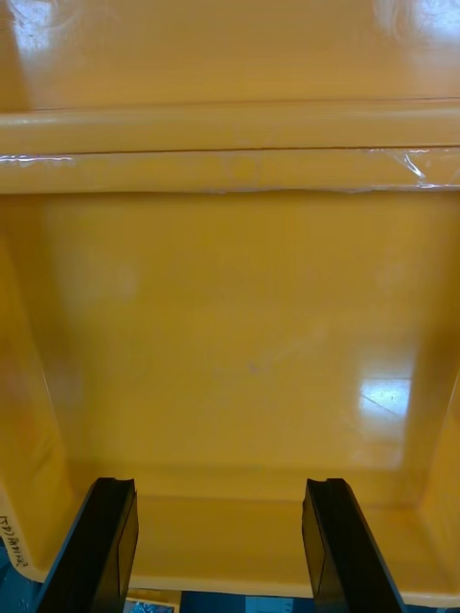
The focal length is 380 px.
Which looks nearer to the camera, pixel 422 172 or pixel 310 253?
pixel 422 172

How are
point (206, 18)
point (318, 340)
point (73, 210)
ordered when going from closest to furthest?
point (206, 18), point (73, 210), point (318, 340)

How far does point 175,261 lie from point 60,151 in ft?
0.325

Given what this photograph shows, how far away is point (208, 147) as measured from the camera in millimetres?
149

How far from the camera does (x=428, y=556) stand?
0.937 ft

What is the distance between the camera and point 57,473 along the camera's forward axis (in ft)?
1.014

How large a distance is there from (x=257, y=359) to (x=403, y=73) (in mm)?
185

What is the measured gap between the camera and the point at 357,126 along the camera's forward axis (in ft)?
0.469

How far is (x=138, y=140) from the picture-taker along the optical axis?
0.488ft

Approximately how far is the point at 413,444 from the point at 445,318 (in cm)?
11.0

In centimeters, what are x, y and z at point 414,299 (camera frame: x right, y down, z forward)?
(12.2, -0.4, 23.9)

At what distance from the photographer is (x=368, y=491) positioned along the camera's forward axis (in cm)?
31.4

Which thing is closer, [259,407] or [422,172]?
[422,172]

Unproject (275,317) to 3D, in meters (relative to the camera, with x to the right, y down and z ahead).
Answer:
(0.035, 0.007, 0.250)

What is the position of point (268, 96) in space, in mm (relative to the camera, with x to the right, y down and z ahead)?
(24, -110, 196)

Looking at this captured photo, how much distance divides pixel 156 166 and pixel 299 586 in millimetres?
299

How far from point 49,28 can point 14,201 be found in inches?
3.71

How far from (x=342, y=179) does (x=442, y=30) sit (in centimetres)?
10.4

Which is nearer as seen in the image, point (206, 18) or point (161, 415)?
point (206, 18)

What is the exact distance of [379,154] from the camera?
0.147 m

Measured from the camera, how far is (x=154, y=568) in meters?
0.287

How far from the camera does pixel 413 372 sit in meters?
0.262

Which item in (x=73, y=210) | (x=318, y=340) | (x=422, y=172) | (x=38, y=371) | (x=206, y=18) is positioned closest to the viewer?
(x=422, y=172)
